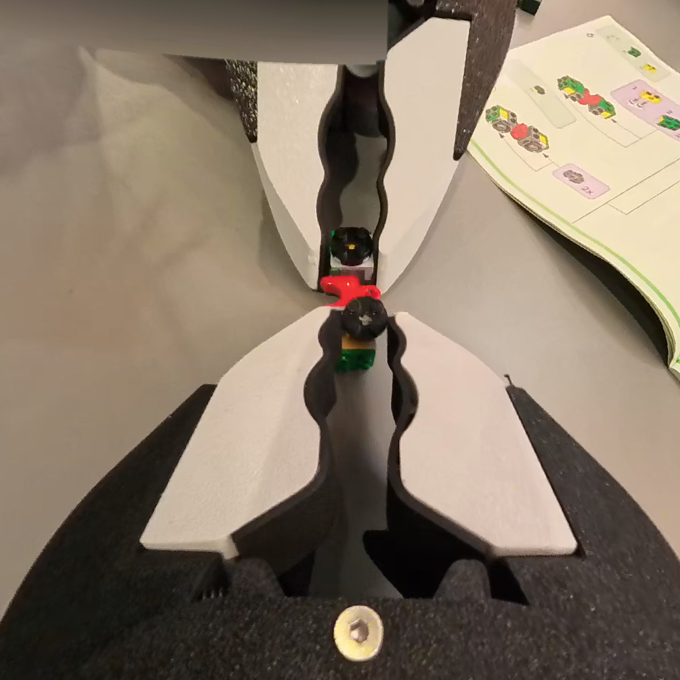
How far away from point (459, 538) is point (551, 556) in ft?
0.04

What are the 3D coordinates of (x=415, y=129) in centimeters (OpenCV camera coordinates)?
(2.7, -7.1, 14.0)

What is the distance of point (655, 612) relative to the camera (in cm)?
5.2

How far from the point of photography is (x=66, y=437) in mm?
142

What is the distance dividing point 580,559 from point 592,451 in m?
0.12

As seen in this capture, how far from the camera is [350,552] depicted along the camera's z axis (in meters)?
0.14

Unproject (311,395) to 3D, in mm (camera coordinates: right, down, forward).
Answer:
(-6, 13, 94)

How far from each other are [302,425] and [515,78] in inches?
10.04

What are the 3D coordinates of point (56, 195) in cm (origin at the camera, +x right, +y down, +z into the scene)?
(-11.5, -5.9, 17.9)

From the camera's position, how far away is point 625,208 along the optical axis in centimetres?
19.5

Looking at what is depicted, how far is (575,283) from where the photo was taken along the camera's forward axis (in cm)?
18.8

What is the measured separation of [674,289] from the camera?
0.17 m

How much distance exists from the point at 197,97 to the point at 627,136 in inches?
9.16

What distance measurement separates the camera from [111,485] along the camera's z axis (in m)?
0.07

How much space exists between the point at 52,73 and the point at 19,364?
0.15 metres

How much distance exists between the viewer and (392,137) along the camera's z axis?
14.1 cm

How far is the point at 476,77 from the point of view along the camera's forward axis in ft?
0.44
